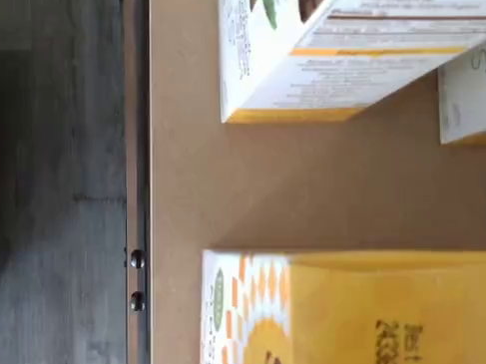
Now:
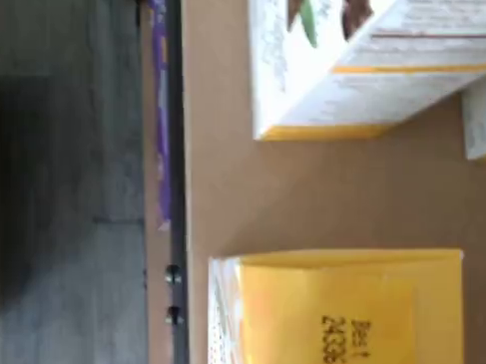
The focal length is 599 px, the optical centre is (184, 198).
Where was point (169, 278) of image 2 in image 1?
[133, 263]
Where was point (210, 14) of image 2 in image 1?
out of view
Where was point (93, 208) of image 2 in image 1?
[73, 186]
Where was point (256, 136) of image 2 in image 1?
[223, 118]
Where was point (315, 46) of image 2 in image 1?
[275, 26]
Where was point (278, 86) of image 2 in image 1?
[243, 67]
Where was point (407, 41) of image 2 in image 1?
[368, 22]
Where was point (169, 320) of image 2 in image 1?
[133, 305]
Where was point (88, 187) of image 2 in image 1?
[68, 165]
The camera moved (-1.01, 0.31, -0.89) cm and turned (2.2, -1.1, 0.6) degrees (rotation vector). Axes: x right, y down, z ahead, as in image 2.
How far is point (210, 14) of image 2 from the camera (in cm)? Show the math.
Same point in image 1: out of view, so can't triangulate
Depth by eye ≈ 26.6 cm
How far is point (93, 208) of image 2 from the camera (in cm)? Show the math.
Same point in image 1: (73, 186)
Lens distortion: small
Without the rotation = (73, 186) rotated by (-2.2, 1.1, -0.6) degrees = (85, 210)
Shift in x = 85 - 93 = -8 px, too small to triangulate
Depth by eye ≈ 97.7 cm
